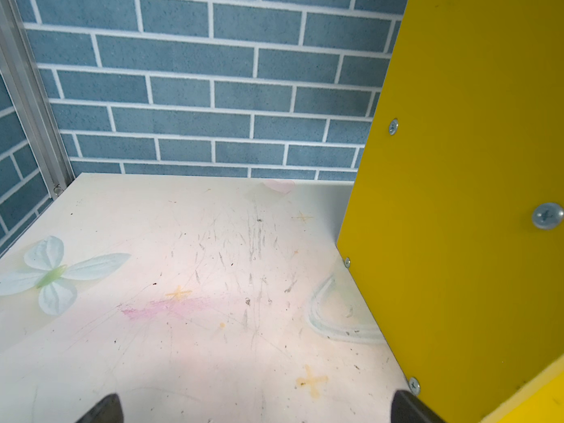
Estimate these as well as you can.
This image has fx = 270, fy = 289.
Tell me if the point at column 113, row 123 is beyond 30 cm from the camera. -> Yes.
Tell me if the point at column 434, row 104 is beyond 10 cm from the camera. -> Yes.
Tell me if the point at column 170, row 149 is beyond 60 cm from the camera. -> No.
Tell me if the point at column 429, row 126 is beyond 10 cm from the camera. -> Yes.
Tell me if the point at column 134, row 283 is beyond 57 cm from the camera. -> No.
